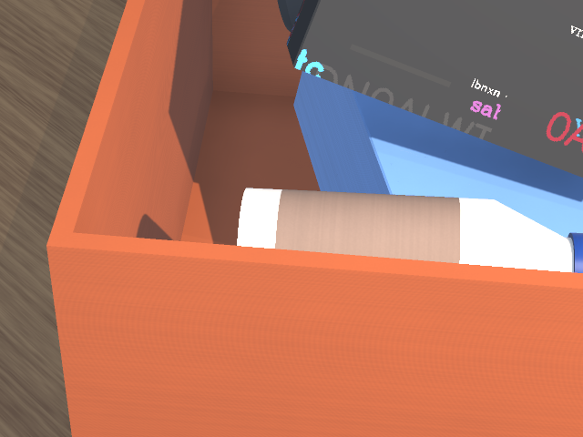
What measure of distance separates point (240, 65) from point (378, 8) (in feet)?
1.108

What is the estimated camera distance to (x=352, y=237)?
0.491m

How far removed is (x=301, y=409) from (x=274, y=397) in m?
0.012

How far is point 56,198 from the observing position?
0.796 metres

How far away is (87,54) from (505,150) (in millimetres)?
401

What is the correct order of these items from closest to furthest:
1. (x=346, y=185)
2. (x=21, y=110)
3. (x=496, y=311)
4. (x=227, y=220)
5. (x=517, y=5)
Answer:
(x=496, y=311), (x=517, y=5), (x=346, y=185), (x=227, y=220), (x=21, y=110)

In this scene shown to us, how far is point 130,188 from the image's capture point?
569 mm

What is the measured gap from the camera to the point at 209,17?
828 millimetres

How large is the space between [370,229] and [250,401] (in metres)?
0.082

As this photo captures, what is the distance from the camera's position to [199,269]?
1.469ft

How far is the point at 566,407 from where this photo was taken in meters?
0.482

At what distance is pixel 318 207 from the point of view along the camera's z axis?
499 mm

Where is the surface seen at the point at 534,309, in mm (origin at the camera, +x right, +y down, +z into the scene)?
(87, 33, 448)

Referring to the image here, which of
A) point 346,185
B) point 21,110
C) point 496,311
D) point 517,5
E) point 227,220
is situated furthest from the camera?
point 21,110

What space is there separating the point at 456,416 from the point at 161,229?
243 millimetres

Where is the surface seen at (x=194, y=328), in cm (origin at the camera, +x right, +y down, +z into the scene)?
(-3.6, 4.1, 46.9)

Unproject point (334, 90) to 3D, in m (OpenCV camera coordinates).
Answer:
(0.023, -0.067, 0.654)

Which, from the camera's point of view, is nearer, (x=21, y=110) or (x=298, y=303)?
(x=298, y=303)

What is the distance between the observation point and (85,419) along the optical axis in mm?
510

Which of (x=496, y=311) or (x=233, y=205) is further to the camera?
(x=233, y=205)

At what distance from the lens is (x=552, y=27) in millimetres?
543

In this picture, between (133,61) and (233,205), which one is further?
(233,205)

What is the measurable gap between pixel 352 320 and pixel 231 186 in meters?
0.357
